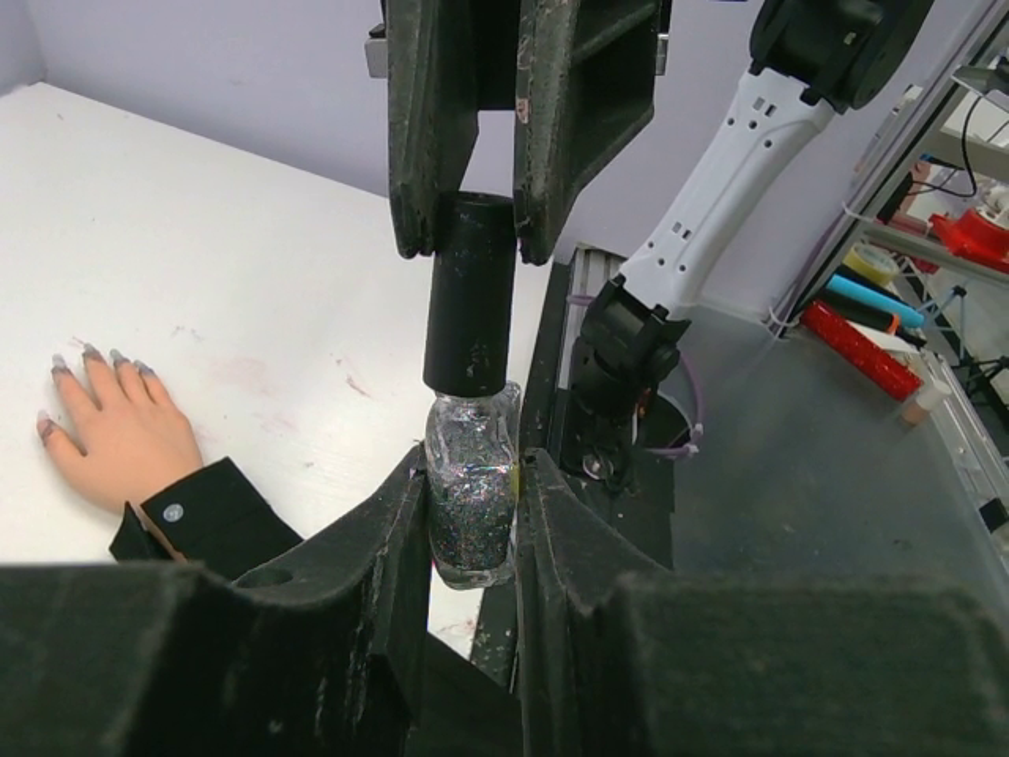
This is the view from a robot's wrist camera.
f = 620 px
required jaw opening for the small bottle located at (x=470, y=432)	1.6 cm.
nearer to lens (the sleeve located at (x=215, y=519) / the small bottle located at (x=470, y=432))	The small bottle.
